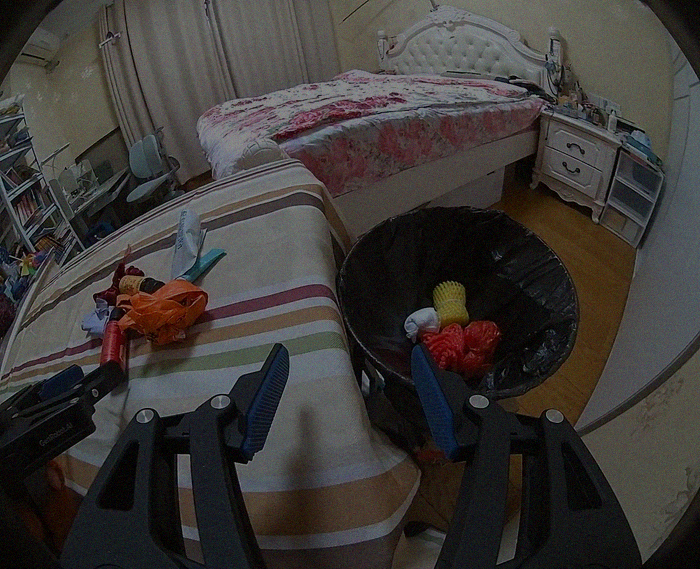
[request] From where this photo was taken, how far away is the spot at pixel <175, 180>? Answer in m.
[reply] 2.185
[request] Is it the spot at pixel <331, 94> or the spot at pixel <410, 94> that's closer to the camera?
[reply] spot at pixel <410, 94>
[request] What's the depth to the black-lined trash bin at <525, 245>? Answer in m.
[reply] 0.294
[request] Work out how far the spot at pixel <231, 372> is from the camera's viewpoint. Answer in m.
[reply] 0.143
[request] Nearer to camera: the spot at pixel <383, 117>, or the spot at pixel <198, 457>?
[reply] spot at pixel <198, 457>
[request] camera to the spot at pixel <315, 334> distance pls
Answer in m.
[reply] 0.158
